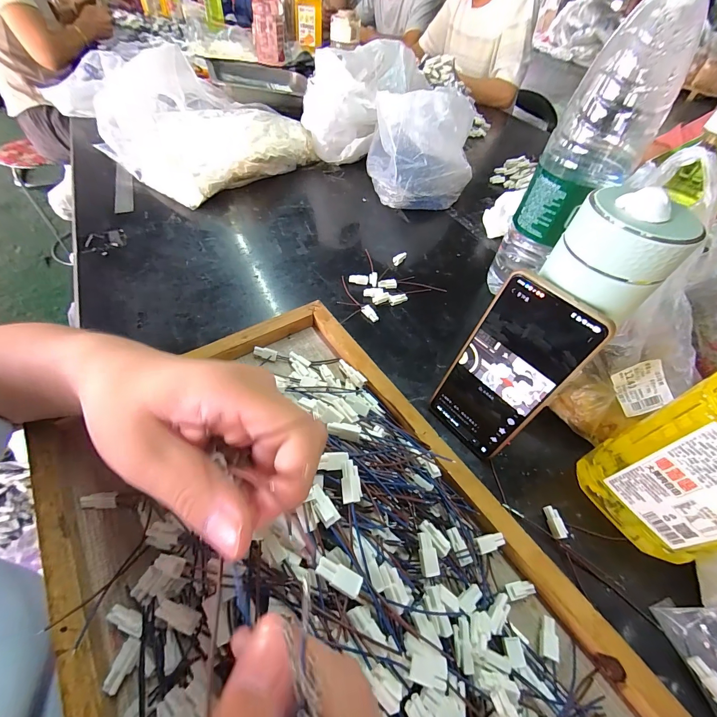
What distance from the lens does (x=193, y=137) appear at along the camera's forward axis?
2.078 feet

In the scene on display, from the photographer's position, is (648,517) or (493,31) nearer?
(648,517)

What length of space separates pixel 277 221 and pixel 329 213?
0.461 feet

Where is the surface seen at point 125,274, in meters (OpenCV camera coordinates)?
(-0.322, -0.115, 0.462)

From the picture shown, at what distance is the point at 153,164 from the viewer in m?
0.626

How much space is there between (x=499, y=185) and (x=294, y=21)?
1358mm

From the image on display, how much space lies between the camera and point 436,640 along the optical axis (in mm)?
195

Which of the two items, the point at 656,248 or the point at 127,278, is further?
the point at 127,278

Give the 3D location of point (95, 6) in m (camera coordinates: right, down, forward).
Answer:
(-1.049, -1.407, 1.339)

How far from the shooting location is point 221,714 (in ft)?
0.317

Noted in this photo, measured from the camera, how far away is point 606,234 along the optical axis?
21.5 cm

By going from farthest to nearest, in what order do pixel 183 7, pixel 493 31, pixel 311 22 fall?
1. pixel 183 7
2. pixel 311 22
3. pixel 493 31

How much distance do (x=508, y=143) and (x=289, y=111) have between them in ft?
2.458

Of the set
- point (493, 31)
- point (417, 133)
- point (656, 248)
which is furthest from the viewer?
point (493, 31)

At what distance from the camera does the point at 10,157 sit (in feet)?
4.803

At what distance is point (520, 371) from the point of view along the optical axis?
10.67 inches

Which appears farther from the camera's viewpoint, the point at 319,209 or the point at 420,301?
the point at 319,209

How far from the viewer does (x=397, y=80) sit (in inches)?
26.65

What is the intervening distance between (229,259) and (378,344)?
0.864 feet

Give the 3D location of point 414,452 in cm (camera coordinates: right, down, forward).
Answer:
(5.0, 8.3, 29.5)

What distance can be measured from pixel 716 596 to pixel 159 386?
406mm

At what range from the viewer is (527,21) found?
107.5 centimetres

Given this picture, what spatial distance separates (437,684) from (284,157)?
0.758m
